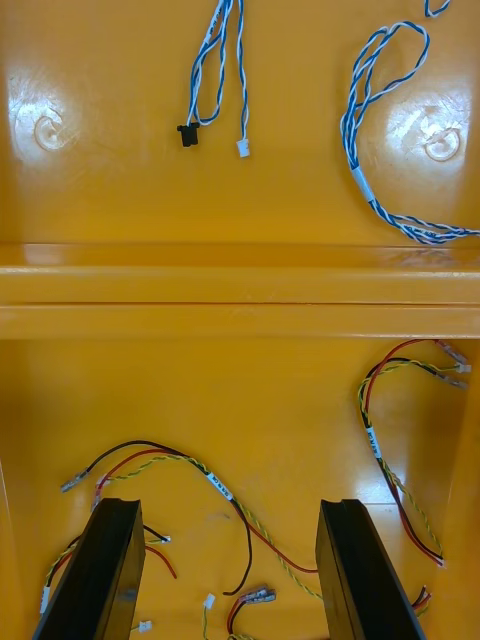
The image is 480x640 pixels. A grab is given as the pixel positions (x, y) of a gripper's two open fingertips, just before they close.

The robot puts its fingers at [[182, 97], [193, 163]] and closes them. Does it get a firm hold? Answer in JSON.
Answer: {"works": false, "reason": "slips"}

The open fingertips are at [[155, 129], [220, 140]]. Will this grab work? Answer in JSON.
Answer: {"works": true}

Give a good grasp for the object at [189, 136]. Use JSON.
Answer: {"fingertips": [[156, 129], [219, 133]]}

